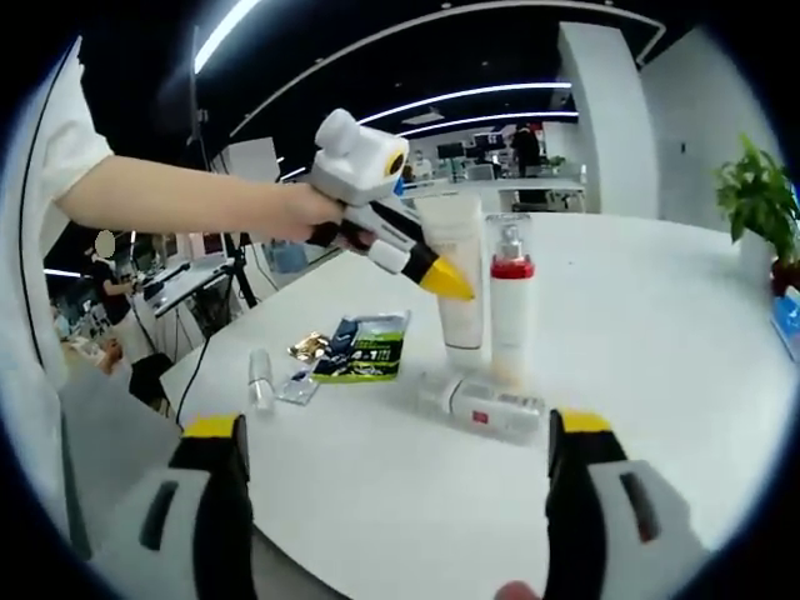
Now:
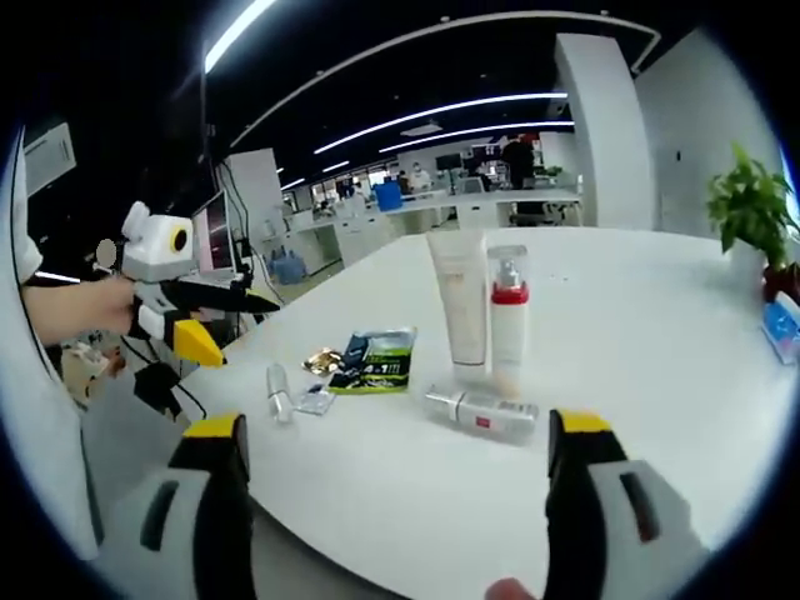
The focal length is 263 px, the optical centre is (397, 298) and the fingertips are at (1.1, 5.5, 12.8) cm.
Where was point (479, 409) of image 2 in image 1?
[476, 402]
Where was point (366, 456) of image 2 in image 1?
[349, 452]
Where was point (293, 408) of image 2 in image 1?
[274, 396]
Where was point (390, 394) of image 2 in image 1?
[379, 382]
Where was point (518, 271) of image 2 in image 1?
[521, 241]
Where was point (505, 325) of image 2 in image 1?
[506, 303]
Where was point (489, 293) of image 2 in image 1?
[487, 265]
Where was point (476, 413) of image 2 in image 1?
[473, 407]
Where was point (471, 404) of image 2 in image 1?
[467, 395]
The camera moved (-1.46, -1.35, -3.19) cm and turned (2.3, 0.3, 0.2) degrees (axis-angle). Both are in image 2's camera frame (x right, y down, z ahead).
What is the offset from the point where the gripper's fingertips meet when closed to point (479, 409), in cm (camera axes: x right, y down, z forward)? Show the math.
In image 1: (476, 402)
Lens distortion: small
Corrected for the turn = (476, 402) rotated by (-2.3, -0.3, -0.2) degrees = (476, 414)
Parallax in y = 414 - 409 = 5 px, too small to triangulate
Depth by eye ≈ 23.4 cm
Right of the camera ≈ 8.1 cm
Down from the camera ≈ 11.0 cm
From the fingertips = (right, down, depth) - fingertips = (8.1, 11.0, 23.4) - (1.1, 5.5, 12.8) = (7.0, 5.5, 10.6) cm
Would the fingertips close on that exact spot? no
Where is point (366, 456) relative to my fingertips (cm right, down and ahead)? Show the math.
In image 1: (349, 452)
Lens distortion: too large to triangulate
Depth by eye ≈ 23.7 cm
Right of the camera ≈ -3.2 cm
Down from the camera ≈ 16.6 cm
From the fingertips = (right, down, depth) - fingertips = (-3.2, 16.6, 23.7) - (1.1, 5.5, 12.8) = (-4.3, 11.1, 10.9) cm
Would the fingertips close on that exact spot? no
